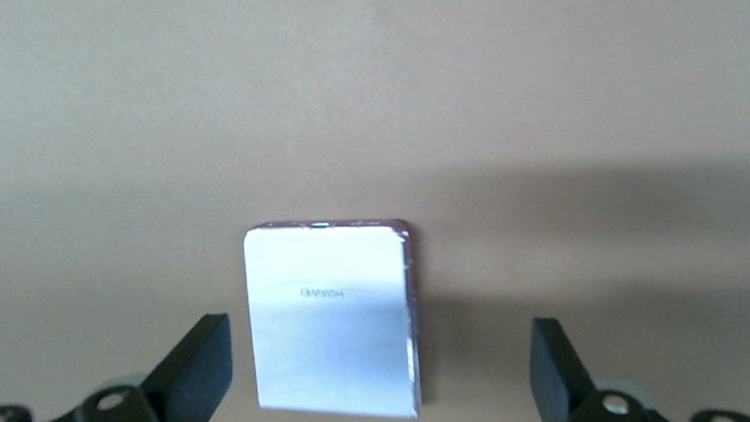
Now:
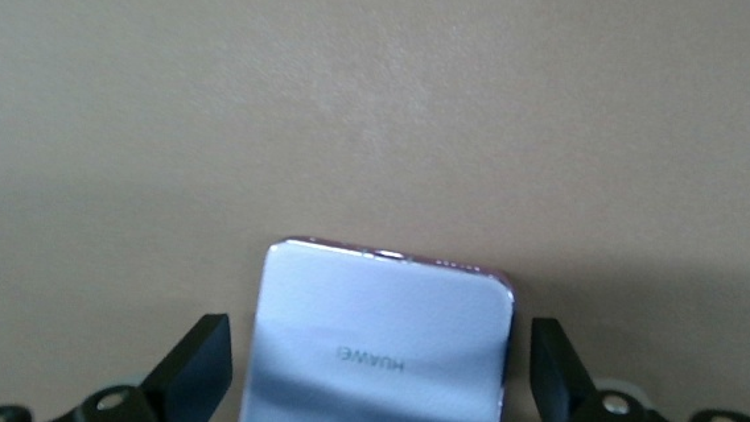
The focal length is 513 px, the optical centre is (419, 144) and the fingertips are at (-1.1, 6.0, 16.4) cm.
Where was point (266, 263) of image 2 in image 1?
[244, 246]
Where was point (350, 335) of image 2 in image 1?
[305, 282]
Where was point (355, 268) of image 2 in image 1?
[300, 238]
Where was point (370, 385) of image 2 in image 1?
[327, 324]
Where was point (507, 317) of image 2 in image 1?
[400, 252]
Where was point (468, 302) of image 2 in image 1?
[373, 247]
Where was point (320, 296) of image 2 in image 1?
[282, 261]
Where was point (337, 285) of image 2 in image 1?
[291, 251]
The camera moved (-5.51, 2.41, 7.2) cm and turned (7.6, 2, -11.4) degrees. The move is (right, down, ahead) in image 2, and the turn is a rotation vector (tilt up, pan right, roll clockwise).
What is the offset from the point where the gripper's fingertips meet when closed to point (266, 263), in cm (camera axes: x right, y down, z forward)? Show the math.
Match in image 1: (244, 246)
Lens distortion: small
Without the rotation = (244, 246) rotated by (-7.6, -2, 11.4) degrees = (193, 280)
Parallax in x = 193 - 266 = -73 px
Pixels from centre = 193 - 419 = -226 px
Depth = (focal length × move right - pixels from centre × move ahead) / parallax = (513 × (-5.51) - (-226) × 7.2) / (-73) = (-2826.63 - (-1627.2)) / (-73) = -1199.43 / (-73) = 16.4 cm
Right of the camera = (x - centre x) × depth / focal length = (266 - 419) × 16.4 / 513 = -4.9 cm
Down from the camera = (y - centre y) × depth / focal length = (263 - 144) × 16.4 / 513 = 3.8 cm
From the fingertips = (right, down, depth) - fingertips = (-4.9, 3.8, 16.4) - (-1.1, 6.0, 16.4) = (-3.8, -2.2, 0.0) cm
Would closing now pinch that exact spot? no
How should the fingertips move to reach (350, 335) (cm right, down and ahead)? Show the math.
Match in image 1: (305, 282)
Lens distortion: small
Without the rotation = (305, 282) rotated by (-7.6, -2, 11.4) degrees = (247, 330)
Parallax in x = 247 - 350 = -103 px
Pixels from centre = 247 - 419 = -172 px
Depth = (focal length × move right - pixels from centre × move ahead) / parallax = (513 × (-5.51) - (-172) × 7.2) / (-103) = (-2826.63 - (-1238.4)) / (-103) = -1588.23 / (-103) = 15.4 cm
Right of the camera = (x - centre x) × depth / focal length = (350 - 419) × 15.4 / 513 = -2.1 cm
Down from the camera = (y - centre y) × depth / focal length = (335 - 144) × 15.4 / 513 = 5.7 cm
From the fingertips = (right, down, depth) - fingertips = (-2.1, 5.7, 15.4) - (-1.1, 6.0, 16.4) = (-1.0, -0.3, -1.0) cm
Would closing now pinch that exact spot? yes
